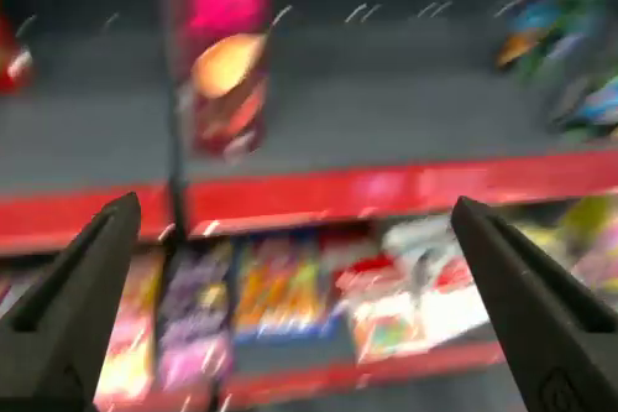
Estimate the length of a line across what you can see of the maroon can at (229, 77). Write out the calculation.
Real size: about 5.7 cm
Endpoints: (188, 77), (266, 77)
Size in pixels = 266 - 188 = 78 px
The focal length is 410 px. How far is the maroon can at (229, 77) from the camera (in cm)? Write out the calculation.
Distance from the camera = focal length * real size / size in pixels = 410 * 5.7 / 78 = 30.0 cm
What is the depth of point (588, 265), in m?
0.750
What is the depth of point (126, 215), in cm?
11.3
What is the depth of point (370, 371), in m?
0.660
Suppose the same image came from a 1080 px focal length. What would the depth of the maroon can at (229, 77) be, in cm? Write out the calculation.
Distance from the camera = focal length * real size / size in pixels = 1080 * 5.7 / 78 = 78.9 cm
